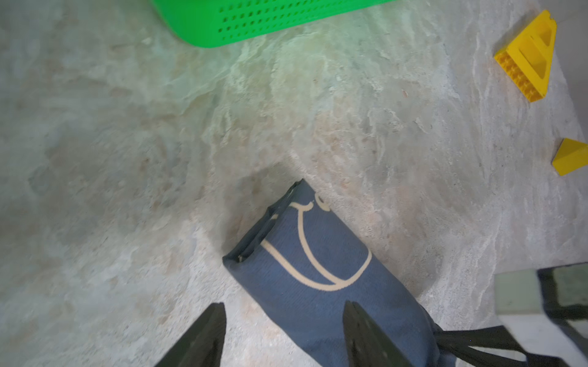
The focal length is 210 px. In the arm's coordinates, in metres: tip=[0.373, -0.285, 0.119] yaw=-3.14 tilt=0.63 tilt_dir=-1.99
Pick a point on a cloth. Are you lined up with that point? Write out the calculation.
Cloth: pixel (301, 263)
Spot straight below the gripper: (266, 267)
Offset right in the image ≈ 0.028 m
Offset up in the image ≈ 0.001 m
Image right, in the arm's axes = (cos(yaw), sin(yaw)) = (cos(-3.14), sin(-3.14)) = (-1.000, -0.002)
Image up, in the arm's axes = (-sin(yaw), cos(yaw)) = (0.002, -1.000)
Move = offset right × image right + offset up × image up = 0.028 × (-1.000, -0.002) + 0.001 × (0.002, -1.000) = (-0.028, -0.001) m
Target = tip + move = (0.373, -0.285) + (-0.028, -0.001) = (0.345, -0.286) m
Distance to move = √((-0.028)² + (-0.001)²) = 0.028 m
Lined up (within 0.02 m)? 0.028 ≥ 0.02, so no
